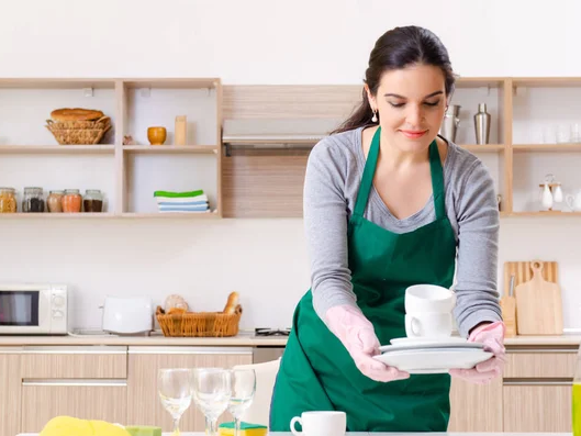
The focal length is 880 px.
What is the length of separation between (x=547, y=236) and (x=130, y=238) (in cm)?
221

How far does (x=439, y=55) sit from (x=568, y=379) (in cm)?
266

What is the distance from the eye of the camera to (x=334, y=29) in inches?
188

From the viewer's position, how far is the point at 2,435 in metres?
4.09

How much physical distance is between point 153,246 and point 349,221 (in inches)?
113

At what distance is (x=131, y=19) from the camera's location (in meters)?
4.78

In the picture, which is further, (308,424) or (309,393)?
(309,393)

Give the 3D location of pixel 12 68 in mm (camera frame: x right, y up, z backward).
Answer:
(-1496, 804, -4766)

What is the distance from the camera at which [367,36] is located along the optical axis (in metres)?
4.77

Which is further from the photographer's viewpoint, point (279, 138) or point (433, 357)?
point (279, 138)

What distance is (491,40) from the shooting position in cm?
476

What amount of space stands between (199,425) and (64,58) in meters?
2.11

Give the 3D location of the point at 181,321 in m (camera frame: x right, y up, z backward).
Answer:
(-0.52, -0.50, -4.24)

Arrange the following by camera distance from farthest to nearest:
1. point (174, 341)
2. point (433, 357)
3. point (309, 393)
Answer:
1. point (174, 341)
2. point (309, 393)
3. point (433, 357)

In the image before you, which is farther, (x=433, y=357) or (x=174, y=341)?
(x=174, y=341)

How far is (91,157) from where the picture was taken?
4.72m

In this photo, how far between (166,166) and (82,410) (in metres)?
1.35

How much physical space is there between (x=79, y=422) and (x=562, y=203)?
154 inches

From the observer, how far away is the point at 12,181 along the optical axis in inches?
185

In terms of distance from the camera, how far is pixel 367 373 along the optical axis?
5.24ft

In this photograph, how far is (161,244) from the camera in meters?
4.70

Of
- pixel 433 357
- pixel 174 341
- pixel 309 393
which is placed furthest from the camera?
pixel 174 341

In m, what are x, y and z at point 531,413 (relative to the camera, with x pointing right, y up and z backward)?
(1.10, -0.90, -4.05)
